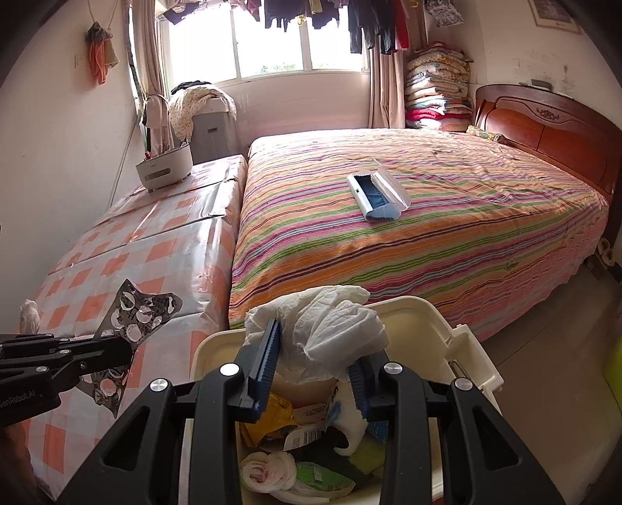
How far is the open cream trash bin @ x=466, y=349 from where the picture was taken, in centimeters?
16 centimeters
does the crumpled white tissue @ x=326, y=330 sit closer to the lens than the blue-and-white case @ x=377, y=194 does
yep
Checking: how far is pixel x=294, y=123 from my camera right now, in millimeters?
2354 millimeters
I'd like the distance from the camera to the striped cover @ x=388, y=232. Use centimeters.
31 centimeters
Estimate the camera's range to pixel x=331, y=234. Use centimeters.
31 centimeters
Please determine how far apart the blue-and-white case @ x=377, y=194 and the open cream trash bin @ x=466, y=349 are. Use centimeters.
30 centimeters
